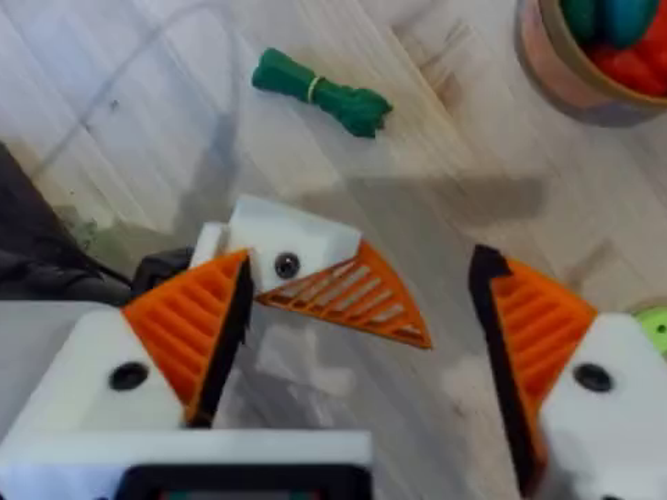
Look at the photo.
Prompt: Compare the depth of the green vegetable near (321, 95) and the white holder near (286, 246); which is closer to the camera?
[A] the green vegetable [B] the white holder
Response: [B]

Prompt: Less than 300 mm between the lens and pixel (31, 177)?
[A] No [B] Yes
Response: [A]

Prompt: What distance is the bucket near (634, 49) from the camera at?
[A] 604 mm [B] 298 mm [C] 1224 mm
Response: [B]

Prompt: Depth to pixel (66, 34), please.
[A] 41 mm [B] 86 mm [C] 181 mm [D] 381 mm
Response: [D]

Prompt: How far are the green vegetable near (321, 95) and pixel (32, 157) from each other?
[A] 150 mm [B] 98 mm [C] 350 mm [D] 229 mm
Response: [D]

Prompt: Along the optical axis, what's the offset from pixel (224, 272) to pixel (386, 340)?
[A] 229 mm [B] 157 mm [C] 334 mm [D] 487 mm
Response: [A]

